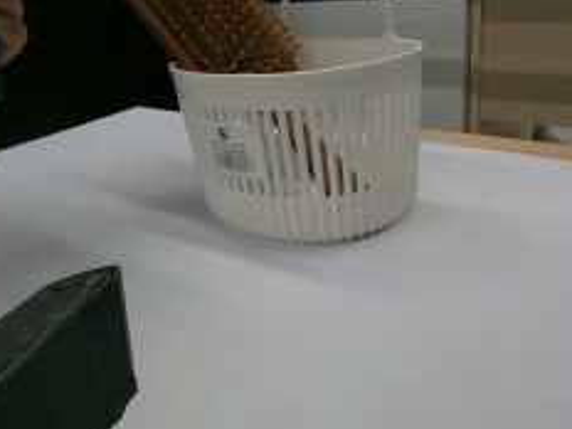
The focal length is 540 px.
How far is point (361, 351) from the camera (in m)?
0.233
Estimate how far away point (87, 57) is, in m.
1.040
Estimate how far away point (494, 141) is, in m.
0.504
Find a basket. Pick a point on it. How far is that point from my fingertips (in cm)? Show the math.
Where the fingertips would meet: at (374, 282), depth ≈ 11.2 cm
Basket: at (304, 134), depth ≈ 28.5 cm
Ahead = object depth − fingertip depth = 28.5 − 11.2 = 17.3 cm
Right of the fingertips ≈ -2.3 cm
Down from the fingertips ≈ -6.8 cm
Straight-line distance = √(ahead² + right² + down²) = √(17.3² + (-2.3)² + (-6.8)²) = 18.7 cm
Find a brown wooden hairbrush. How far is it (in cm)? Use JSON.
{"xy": [218, 30], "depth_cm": 33.0}
